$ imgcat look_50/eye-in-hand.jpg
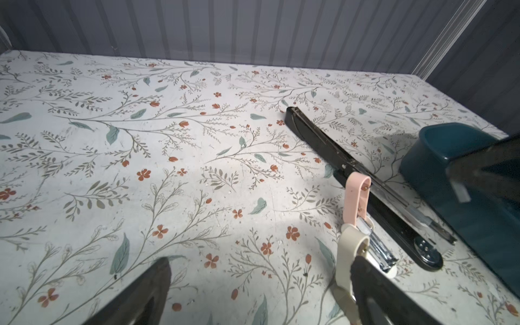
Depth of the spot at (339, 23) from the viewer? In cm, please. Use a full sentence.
In this image, the depth of the spot at (339, 23) is roughly 51.7 centimetres.
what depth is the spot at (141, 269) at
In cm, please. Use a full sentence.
The spot at (141, 269) has a depth from the camera of 17.0 centimetres.
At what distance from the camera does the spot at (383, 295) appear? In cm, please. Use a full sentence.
The distance between the lens and the spot at (383, 295) is 6.9 centimetres.
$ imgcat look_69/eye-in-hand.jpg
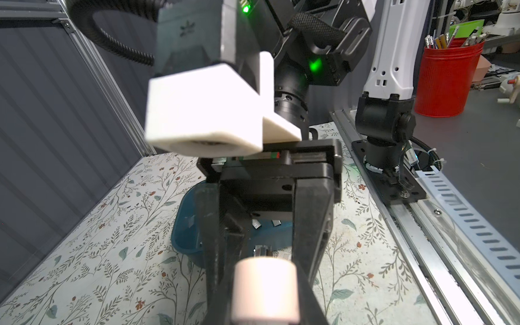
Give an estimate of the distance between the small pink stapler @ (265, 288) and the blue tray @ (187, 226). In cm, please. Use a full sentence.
Between the small pink stapler @ (265, 288) and the blue tray @ (187, 226), the distance is 35.0 centimetres.
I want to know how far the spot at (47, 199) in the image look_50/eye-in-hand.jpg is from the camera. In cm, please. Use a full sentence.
The range from the camera to the spot at (47, 199) in the image look_50/eye-in-hand.jpg is 19.6 centimetres.
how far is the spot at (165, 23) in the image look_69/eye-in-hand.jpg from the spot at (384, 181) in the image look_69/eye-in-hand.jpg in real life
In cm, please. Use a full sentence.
As the crow flies, the spot at (384, 181) in the image look_69/eye-in-hand.jpg to the spot at (165, 23) in the image look_69/eye-in-hand.jpg is 42.3 centimetres.
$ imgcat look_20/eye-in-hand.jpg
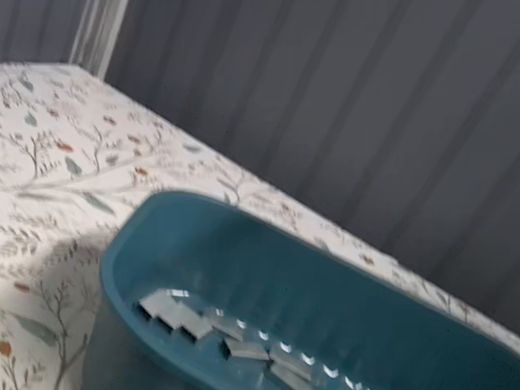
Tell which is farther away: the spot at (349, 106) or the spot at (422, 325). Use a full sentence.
Between the spot at (349, 106) and the spot at (422, 325), the greater distance from the camera belongs to the spot at (349, 106).
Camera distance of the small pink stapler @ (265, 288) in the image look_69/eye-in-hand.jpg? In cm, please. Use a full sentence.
The small pink stapler @ (265, 288) in the image look_69/eye-in-hand.jpg is at a depth of 6.1 centimetres.
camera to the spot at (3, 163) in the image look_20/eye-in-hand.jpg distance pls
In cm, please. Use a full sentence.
Seen from the camera, the spot at (3, 163) in the image look_20/eye-in-hand.jpg lies at a depth of 39.2 centimetres.
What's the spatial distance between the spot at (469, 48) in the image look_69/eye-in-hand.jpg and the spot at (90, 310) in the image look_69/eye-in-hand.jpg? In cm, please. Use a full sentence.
From the spot at (469, 48) in the image look_69/eye-in-hand.jpg to the spot at (90, 310) in the image look_69/eye-in-hand.jpg it is 86.5 centimetres.
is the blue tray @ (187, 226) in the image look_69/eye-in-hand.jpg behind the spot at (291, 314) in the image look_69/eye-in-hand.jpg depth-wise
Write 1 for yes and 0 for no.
1
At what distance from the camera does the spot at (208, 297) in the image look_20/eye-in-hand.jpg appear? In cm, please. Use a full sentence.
The image puts the spot at (208, 297) in the image look_20/eye-in-hand.jpg at a depth of 34.3 centimetres.
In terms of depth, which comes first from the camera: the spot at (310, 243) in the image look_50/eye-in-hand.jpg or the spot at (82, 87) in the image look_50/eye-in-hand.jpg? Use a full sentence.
Of the two, the spot at (310, 243) in the image look_50/eye-in-hand.jpg and the spot at (82, 87) in the image look_50/eye-in-hand.jpg, the one nearest the camera is the spot at (310, 243) in the image look_50/eye-in-hand.jpg.
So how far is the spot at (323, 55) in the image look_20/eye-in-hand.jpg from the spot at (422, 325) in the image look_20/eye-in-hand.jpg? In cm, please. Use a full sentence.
The straight-line distance between the spot at (323, 55) in the image look_20/eye-in-hand.jpg and the spot at (422, 325) in the image look_20/eye-in-hand.jpg is 39.6 centimetres.
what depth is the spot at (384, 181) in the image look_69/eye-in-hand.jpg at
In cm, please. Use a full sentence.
In camera coordinates, the spot at (384, 181) in the image look_69/eye-in-hand.jpg has a depth of 38.0 centimetres.
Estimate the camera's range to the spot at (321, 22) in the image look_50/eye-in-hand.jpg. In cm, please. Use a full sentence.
Along the camera's viewing axis, the spot at (321, 22) in the image look_50/eye-in-hand.jpg is 50.6 centimetres out.
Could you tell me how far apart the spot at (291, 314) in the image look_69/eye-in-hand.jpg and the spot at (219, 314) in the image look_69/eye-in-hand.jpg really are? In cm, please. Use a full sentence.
Going straight from the spot at (291, 314) in the image look_69/eye-in-hand.jpg to the spot at (219, 314) in the image look_69/eye-in-hand.jpg covers 2.3 centimetres.
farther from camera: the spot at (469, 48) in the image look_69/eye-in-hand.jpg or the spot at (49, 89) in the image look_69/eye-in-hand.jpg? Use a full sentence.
Ranking the spot at (469, 48) in the image look_69/eye-in-hand.jpg and the spot at (49, 89) in the image look_69/eye-in-hand.jpg by depth, the farther comes out as the spot at (49, 89) in the image look_69/eye-in-hand.jpg.
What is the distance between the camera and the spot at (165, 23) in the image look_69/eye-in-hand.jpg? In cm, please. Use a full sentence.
The depth of the spot at (165, 23) in the image look_69/eye-in-hand.jpg is 6.5 centimetres.
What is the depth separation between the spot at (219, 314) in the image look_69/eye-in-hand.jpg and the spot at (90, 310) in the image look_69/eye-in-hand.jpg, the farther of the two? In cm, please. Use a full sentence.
The depth gap between the spot at (219, 314) in the image look_69/eye-in-hand.jpg and the farther spot at (90, 310) in the image look_69/eye-in-hand.jpg is 26.8 centimetres.
